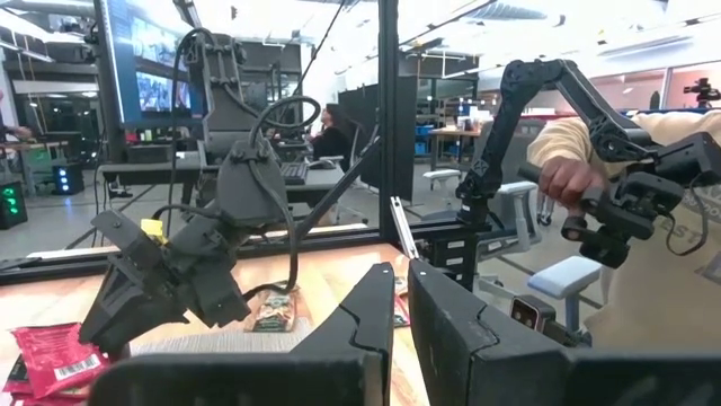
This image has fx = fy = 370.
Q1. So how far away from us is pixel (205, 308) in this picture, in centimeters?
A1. 34.0 centimeters.

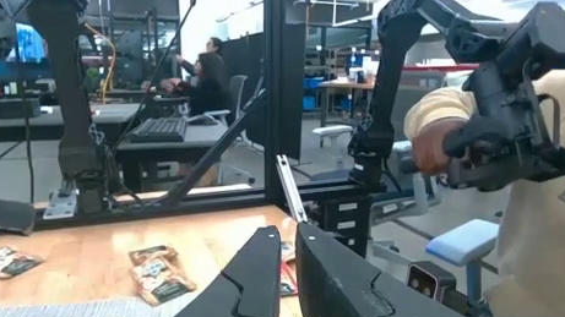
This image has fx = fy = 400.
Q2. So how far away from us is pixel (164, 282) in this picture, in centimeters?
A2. 50.2 centimeters.

